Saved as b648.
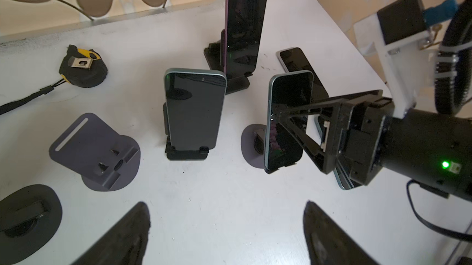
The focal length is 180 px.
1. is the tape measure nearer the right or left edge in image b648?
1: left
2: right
1
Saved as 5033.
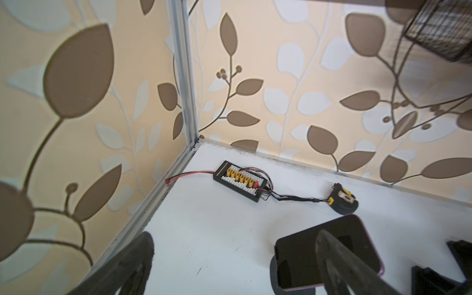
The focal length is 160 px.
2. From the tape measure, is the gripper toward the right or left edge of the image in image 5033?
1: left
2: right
1
